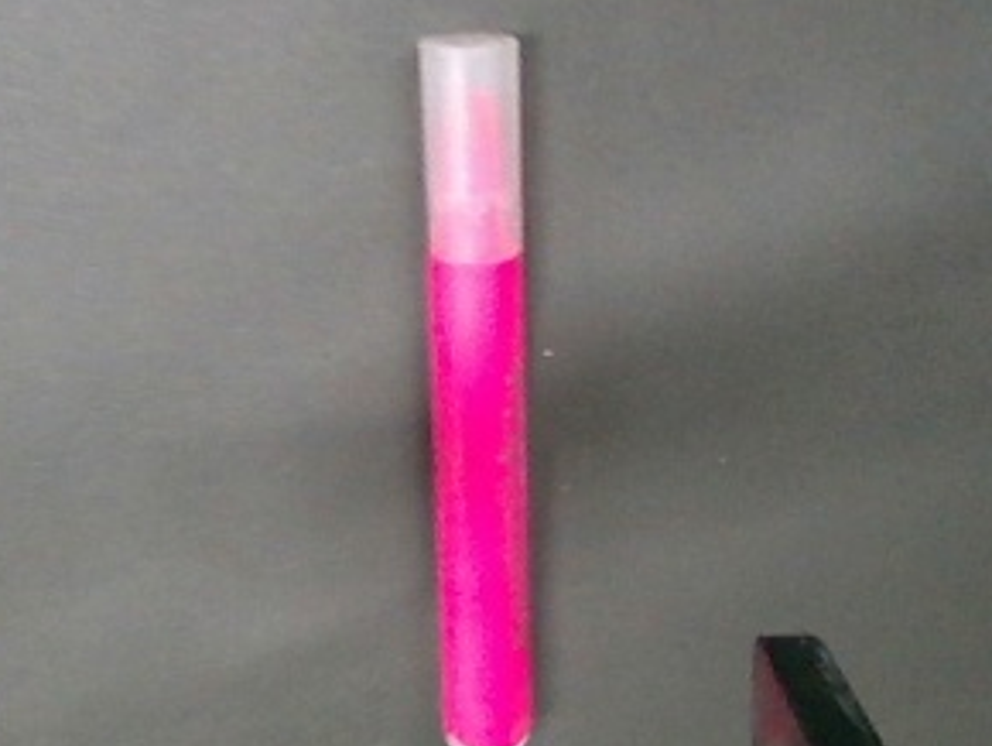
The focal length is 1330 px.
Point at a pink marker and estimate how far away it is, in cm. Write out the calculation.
Pixel: (480, 487)
Edges: (428, 405), (527, 402)
Size in pixels = √((527 - 428)² + (405 - 402)²) = 99 px
True size ≈ 1.7 cm
Distance = focal length × true size / size in pixels = 1330 × 1.7 / 99 = 22.8 cm
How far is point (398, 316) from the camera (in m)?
0.23
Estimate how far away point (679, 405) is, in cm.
23.5
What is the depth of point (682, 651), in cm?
24.9
